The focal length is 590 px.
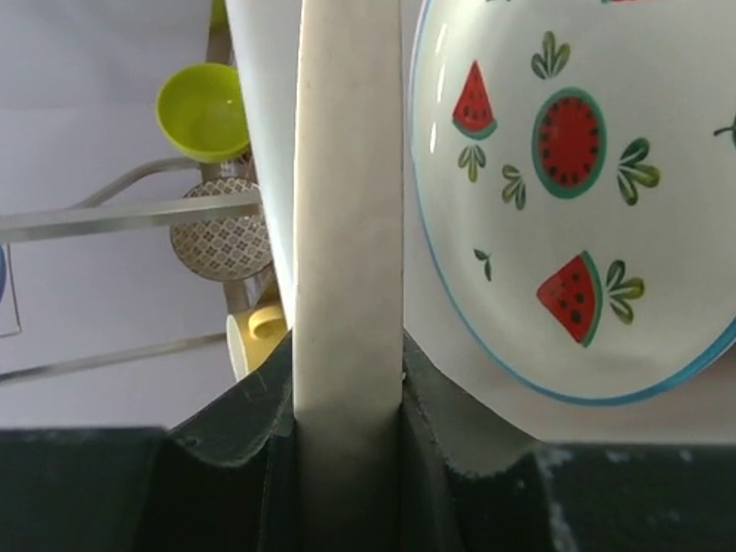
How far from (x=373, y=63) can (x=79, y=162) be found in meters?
0.869

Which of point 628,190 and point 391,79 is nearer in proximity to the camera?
point 391,79

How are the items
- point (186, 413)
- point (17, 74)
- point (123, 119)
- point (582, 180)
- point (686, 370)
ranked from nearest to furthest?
point (186, 413), point (686, 370), point (582, 180), point (17, 74), point (123, 119)

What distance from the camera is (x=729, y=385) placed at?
0.195 m

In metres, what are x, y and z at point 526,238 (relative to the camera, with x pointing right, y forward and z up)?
(0.068, 0.252, 0.016)

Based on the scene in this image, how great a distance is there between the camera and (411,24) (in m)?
0.308

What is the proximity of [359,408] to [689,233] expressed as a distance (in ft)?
0.436

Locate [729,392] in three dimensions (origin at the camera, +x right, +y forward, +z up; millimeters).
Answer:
(119, 193, -38)

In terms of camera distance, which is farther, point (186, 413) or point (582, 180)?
point (582, 180)

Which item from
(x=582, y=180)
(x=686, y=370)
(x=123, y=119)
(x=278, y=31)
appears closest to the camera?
(x=686, y=370)

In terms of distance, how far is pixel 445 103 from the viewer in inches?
11.51

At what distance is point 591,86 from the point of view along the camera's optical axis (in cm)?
20.5

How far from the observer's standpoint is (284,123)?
11.89 inches

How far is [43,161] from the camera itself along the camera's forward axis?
2.693 feet

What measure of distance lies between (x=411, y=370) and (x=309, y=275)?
0.100 ft

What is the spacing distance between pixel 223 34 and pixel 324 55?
1.941ft

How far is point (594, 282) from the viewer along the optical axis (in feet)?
0.714

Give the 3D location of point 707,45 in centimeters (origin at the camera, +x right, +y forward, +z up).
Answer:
(9.4, 16.0, 6.4)

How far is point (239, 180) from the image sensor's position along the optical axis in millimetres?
618

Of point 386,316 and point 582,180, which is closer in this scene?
point 386,316

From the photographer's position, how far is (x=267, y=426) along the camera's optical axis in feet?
0.280

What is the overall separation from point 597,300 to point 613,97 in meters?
0.073

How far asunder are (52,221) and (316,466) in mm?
308
